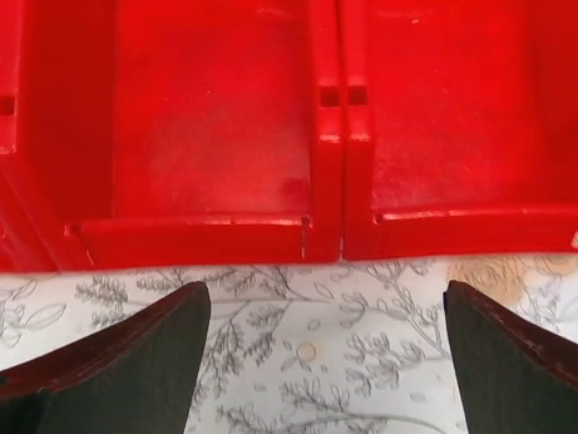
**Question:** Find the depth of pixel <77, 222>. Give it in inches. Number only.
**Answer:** 8.1

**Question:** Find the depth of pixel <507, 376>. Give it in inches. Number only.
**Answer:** 3.7

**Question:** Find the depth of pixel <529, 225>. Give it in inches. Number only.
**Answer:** 8.0

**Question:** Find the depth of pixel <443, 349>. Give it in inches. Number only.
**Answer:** 9.3

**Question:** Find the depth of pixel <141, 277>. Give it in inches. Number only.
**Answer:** 9.7

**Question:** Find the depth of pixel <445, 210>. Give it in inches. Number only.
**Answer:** 7.9

